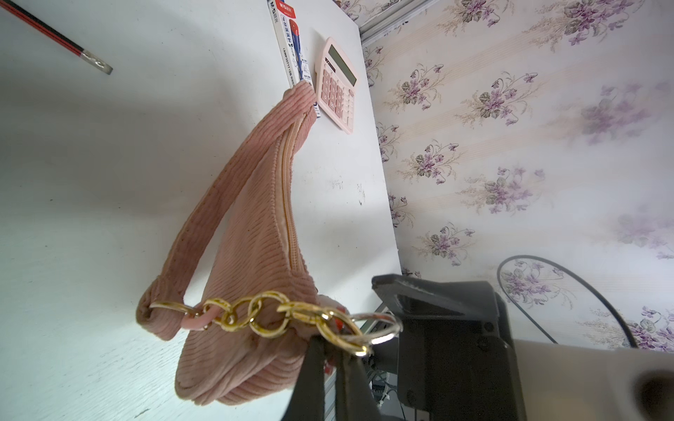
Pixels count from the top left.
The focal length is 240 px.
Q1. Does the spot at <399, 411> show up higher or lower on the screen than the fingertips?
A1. Lower

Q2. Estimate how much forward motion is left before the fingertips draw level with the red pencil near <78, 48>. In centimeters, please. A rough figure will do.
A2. Approximately 17 centimeters

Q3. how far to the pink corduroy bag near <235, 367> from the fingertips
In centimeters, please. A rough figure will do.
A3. Approximately 5 centimeters

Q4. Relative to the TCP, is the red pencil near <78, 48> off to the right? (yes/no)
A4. No

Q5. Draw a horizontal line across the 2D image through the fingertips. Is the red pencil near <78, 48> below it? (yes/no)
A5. No

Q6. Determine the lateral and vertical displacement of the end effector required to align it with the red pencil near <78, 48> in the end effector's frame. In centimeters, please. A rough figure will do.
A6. Left 21 centimeters, up 11 centimeters

